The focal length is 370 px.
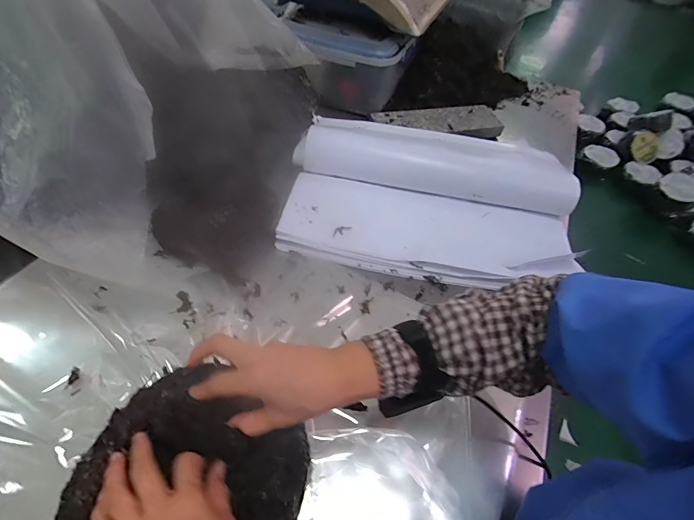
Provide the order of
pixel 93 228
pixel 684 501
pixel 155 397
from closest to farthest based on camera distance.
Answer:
pixel 684 501, pixel 155 397, pixel 93 228

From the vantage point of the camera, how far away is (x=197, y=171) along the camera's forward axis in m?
0.64

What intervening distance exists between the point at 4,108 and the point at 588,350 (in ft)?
1.88

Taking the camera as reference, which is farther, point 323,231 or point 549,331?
point 323,231

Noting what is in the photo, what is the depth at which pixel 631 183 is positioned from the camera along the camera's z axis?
68.63 inches

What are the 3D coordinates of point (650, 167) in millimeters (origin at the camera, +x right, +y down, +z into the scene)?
(1434, -438, 1764)

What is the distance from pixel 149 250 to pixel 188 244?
6.1cm

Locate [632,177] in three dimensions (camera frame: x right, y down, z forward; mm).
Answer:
(1347, -389, 1766)

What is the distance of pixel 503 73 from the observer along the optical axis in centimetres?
110.3

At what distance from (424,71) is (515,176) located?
38.7 cm

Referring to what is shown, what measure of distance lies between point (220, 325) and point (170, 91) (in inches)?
15.29

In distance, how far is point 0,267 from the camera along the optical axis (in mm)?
581

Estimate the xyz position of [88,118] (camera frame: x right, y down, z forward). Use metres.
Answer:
(-0.257, -0.141, 0.372)

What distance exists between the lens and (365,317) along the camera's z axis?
21.74 inches

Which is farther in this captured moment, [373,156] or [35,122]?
[373,156]

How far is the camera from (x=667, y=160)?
1.80 meters

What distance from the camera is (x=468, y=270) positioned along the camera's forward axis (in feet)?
1.99

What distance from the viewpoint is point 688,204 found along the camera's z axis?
5.155ft

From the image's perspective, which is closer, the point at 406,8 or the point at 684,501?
the point at 684,501

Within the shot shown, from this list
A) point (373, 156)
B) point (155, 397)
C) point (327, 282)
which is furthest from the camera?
point (373, 156)

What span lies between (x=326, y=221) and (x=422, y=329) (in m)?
0.33

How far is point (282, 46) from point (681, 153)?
2066mm

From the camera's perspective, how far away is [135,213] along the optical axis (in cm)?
42.3
